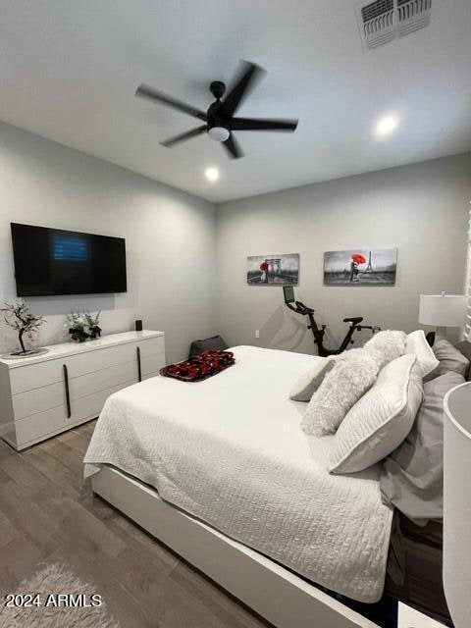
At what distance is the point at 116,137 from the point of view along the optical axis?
2645mm

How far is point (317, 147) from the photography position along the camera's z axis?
2848mm

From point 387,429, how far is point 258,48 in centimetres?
219

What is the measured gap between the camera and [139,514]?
1.48 m

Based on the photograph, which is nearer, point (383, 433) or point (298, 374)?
point (383, 433)

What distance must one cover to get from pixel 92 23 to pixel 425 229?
3523 mm

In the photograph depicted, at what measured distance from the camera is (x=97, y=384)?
2.71m

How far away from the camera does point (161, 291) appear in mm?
3930

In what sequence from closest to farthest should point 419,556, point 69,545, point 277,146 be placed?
point 419,556, point 69,545, point 277,146

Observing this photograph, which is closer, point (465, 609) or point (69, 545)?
point (465, 609)

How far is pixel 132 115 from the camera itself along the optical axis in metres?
2.29

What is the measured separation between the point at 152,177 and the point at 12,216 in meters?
1.73

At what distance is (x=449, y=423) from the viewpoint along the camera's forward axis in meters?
0.35

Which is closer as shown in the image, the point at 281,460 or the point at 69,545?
the point at 281,460

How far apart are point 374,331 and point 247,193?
2.75 metres

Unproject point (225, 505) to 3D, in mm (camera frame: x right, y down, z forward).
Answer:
(-44, 812, 1153)

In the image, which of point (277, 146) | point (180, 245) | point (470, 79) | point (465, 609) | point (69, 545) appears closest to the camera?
point (465, 609)

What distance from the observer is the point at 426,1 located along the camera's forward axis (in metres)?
1.38

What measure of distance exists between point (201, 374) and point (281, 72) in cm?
216

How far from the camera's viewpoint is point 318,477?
102cm

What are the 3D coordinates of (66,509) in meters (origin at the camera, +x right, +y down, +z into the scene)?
(-1.01, 1.17, 1.62)

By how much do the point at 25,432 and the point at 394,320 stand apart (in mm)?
4039

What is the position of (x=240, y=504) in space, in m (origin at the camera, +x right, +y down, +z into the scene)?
(0.02, 0.78, 1.12)
